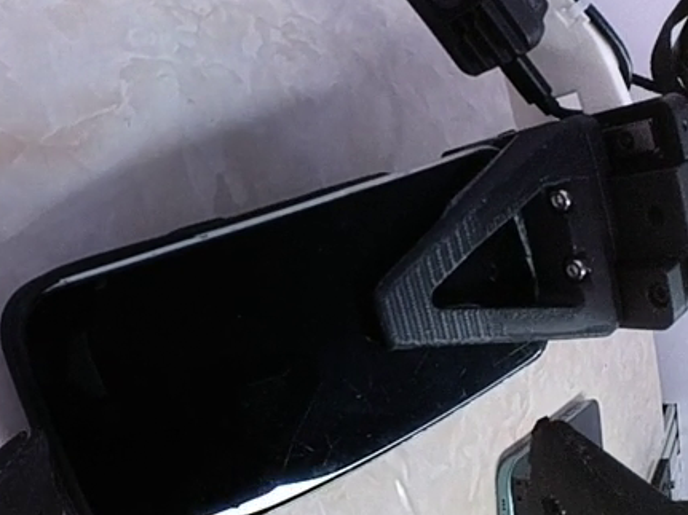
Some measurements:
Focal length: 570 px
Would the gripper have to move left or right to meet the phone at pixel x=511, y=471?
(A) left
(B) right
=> B
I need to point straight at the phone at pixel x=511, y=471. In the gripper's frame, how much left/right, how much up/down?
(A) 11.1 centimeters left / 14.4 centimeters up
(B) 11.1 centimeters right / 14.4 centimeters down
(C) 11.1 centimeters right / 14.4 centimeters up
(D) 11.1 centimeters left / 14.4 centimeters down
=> B
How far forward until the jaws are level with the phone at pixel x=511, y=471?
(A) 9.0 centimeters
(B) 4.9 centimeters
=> A
